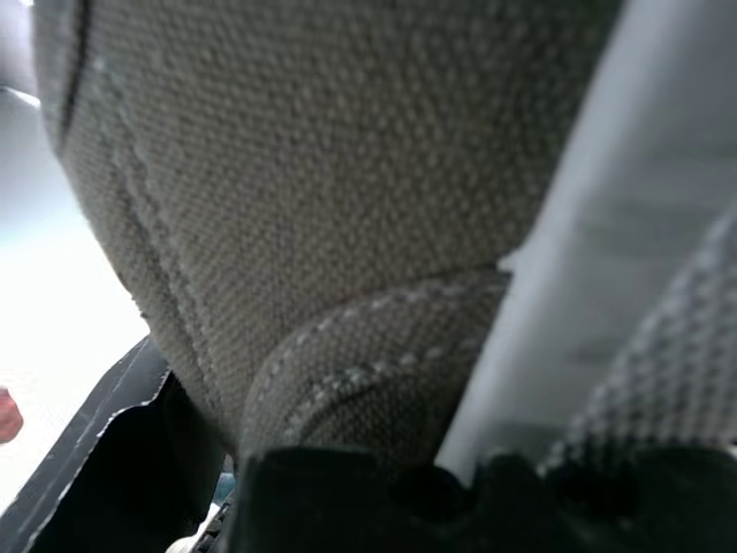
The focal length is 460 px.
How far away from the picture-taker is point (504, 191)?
5.5 cm

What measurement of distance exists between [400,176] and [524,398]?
0.110 ft

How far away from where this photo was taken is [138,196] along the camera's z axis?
5.7 centimetres

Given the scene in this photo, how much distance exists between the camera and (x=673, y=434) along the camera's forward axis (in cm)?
6.0

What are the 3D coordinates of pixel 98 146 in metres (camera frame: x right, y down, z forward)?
(-0.034, -0.016, 0.057)

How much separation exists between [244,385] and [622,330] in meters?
0.05

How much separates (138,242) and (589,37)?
58 mm

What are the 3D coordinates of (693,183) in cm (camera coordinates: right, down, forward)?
(3.7, -1.0, 5.0)

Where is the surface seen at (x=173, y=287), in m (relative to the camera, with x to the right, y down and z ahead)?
(-0.025, 0.002, 0.060)

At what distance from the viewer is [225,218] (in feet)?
0.18

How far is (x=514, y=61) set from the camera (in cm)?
4.9

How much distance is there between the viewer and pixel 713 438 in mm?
59

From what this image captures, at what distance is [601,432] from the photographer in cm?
6.0

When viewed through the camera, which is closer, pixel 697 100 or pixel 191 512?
pixel 697 100

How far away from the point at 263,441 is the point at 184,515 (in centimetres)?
1.9

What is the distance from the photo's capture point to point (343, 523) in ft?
0.16

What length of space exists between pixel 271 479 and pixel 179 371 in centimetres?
2.2

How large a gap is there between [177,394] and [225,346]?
1.1 centimetres

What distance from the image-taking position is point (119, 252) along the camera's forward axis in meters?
0.06
